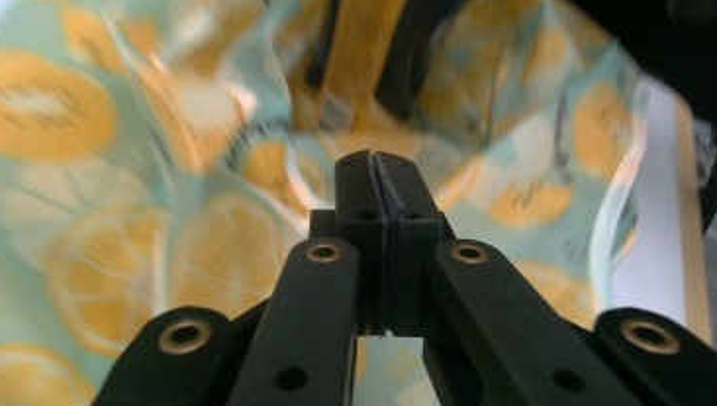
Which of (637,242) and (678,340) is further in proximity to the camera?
(637,242)

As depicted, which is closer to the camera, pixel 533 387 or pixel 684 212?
pixel 533 387

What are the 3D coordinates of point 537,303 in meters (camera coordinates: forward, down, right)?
(0.065, 0.015, 0.027)

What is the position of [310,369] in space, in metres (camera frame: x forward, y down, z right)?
(0.053, 0.021, -0.006)

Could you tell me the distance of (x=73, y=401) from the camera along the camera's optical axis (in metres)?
0.125

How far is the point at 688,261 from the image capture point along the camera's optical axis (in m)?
0.245

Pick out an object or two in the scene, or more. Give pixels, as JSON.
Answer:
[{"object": "cloth", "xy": [222, 189]}]

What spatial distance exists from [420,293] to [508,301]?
0.025m

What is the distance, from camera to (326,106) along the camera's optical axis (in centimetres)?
18.6

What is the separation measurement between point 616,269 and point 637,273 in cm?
1.5

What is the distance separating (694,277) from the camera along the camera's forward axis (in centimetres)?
23.9

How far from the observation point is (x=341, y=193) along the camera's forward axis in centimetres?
9.7

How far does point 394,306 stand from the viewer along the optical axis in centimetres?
8.9

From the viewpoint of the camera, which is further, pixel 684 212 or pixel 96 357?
pixel 684 212

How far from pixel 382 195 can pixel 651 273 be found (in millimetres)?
208

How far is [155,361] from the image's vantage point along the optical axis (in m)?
0.055

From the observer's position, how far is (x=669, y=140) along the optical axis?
305mm
